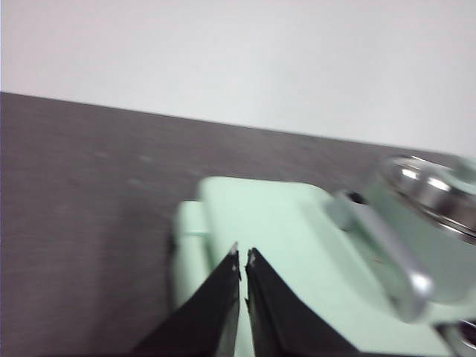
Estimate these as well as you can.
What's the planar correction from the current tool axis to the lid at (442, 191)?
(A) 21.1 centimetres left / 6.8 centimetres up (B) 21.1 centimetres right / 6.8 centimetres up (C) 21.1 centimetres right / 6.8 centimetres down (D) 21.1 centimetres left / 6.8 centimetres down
(C) 21.1 centimetres right / 6.8 centimetres down
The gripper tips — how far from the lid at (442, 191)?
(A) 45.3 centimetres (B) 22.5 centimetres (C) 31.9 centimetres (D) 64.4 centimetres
(C) 31.9 centimetres
